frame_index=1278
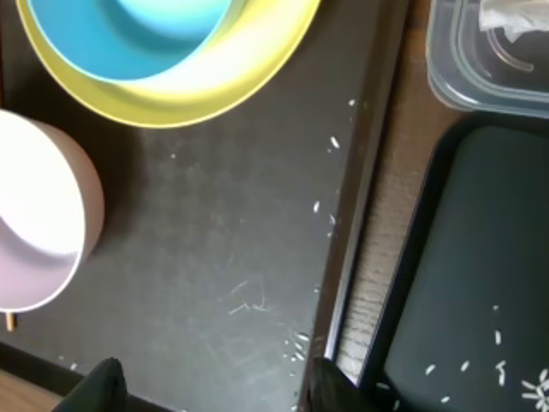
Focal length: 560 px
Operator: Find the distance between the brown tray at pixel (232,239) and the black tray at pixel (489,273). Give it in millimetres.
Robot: ~133mm
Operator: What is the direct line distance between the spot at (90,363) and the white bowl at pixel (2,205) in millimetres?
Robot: ~121mm
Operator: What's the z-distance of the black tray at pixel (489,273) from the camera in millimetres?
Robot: ~283mm
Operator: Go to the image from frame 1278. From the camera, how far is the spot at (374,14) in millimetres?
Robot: ~274mm
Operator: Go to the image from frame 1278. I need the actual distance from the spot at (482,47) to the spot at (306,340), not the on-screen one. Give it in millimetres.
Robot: ~174mm
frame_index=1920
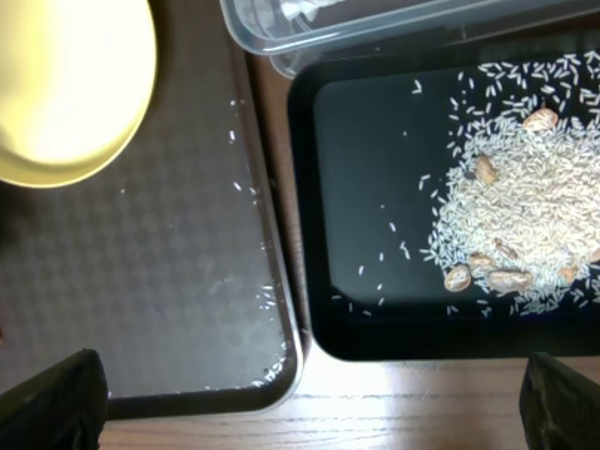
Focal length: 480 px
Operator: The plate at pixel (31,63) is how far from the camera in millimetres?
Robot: ~339mm
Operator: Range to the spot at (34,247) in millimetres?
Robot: ~374mm
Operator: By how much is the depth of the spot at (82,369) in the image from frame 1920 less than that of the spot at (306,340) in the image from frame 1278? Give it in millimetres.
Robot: 223mm
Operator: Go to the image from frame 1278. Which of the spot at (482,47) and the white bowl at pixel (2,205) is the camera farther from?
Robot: the white bowl at pixel (2,205)
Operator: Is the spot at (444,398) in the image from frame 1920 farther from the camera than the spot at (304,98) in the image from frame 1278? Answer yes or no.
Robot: yes
